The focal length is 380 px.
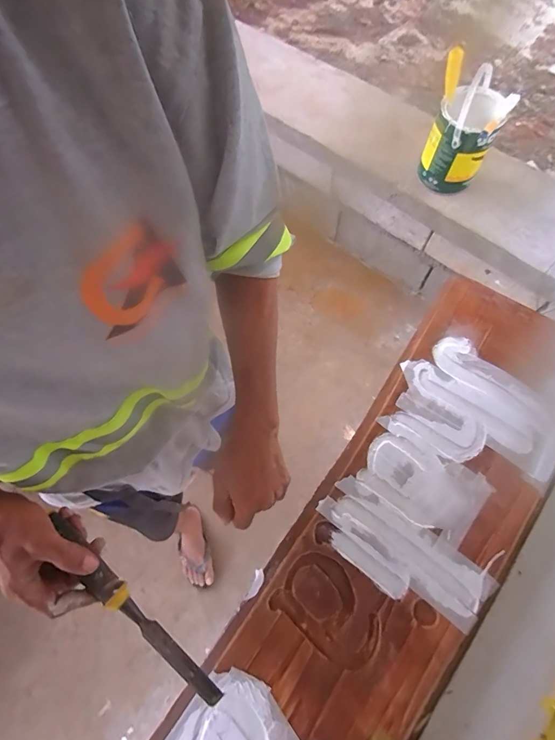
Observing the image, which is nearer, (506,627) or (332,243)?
(506,627)

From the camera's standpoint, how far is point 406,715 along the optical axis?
17.24 inches

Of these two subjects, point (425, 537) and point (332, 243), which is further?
point (332, 243)

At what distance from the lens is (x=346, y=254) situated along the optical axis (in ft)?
5.334

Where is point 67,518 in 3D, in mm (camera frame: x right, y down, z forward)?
(-225, 159, 416)

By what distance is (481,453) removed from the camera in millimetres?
530

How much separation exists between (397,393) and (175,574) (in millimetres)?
1003

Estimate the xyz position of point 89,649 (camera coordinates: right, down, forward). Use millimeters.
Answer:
(-545, 808, 1137)

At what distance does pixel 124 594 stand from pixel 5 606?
1.193m

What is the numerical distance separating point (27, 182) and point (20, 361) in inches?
5.24

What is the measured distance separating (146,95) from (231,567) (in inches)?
50.25

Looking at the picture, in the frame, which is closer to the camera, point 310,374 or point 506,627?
point 506,627

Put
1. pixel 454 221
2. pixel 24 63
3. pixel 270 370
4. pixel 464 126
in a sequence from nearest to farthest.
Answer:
pixel 24 63 < pixel 270 370 < pixel 464 126 < pixel 454 221

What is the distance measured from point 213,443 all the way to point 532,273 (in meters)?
0.996

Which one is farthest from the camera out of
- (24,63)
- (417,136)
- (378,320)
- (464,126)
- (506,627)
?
(378,320)

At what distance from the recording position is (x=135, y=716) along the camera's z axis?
1.105 metres

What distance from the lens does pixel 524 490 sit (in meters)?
0.504

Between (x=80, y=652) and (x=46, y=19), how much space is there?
4.744ft

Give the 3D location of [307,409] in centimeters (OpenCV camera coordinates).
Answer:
(11.1, 14.4, 142.4)

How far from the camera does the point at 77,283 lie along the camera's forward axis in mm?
241

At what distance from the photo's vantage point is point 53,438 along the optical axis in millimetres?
356

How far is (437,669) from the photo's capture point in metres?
0.452

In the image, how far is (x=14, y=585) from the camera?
0.362 meters
